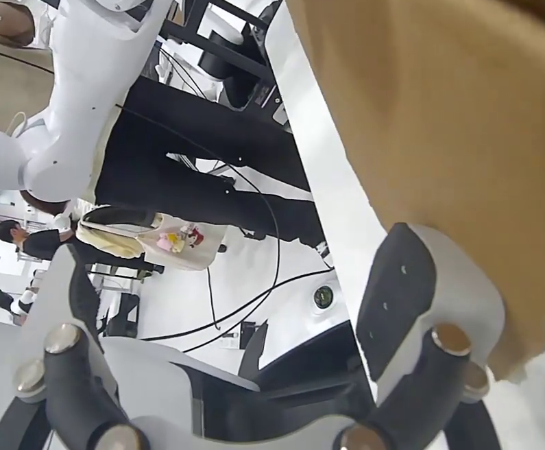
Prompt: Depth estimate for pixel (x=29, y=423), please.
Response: It's 7.0 cm away.

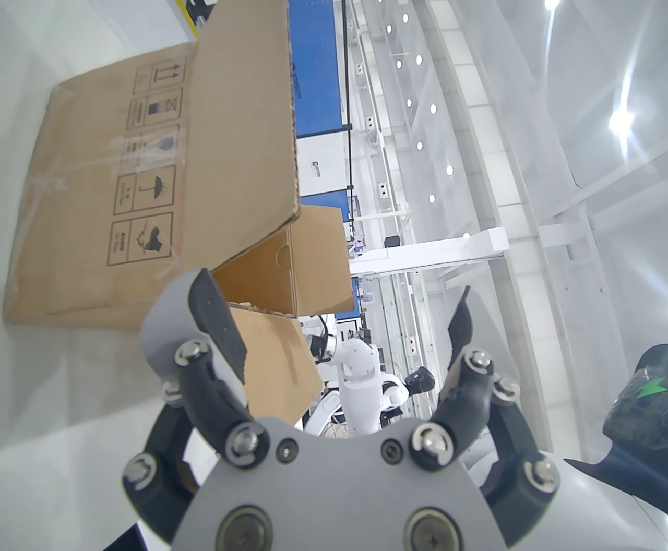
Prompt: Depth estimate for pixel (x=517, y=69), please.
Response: It's 411.2 cm away.

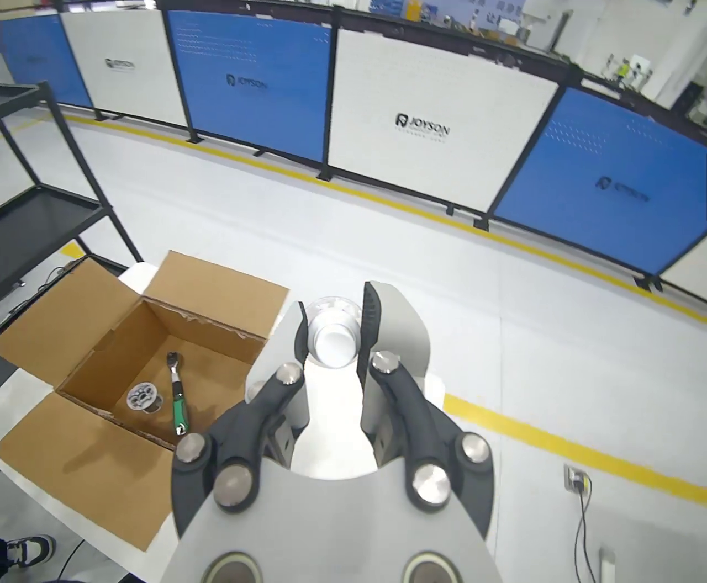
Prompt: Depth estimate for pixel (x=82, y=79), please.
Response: It's 241.4 cm away.

